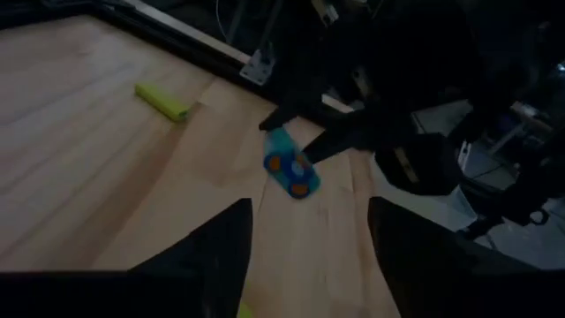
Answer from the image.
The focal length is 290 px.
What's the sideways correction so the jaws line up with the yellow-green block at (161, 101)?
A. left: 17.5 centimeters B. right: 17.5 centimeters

A. left: 17.5 centimeters

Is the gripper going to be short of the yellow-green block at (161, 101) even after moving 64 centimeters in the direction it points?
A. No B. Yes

A. No

